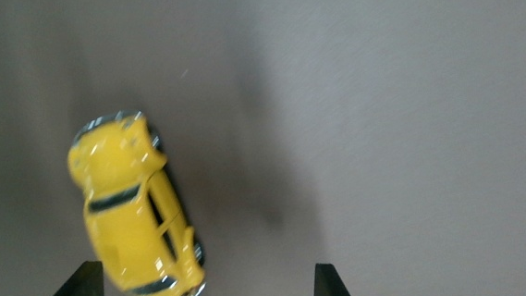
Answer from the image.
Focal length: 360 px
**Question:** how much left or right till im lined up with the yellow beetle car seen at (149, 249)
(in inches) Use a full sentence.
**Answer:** The TCP must translate sideways to align with the yellow beetle car seen at (149, 249), by 1.3 inches to the left.

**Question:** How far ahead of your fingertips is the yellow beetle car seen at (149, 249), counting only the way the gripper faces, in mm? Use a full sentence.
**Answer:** The along-axis distance from the fingertips to the yellow beetle car seen at (149, 249) works out to 16 millimeters.

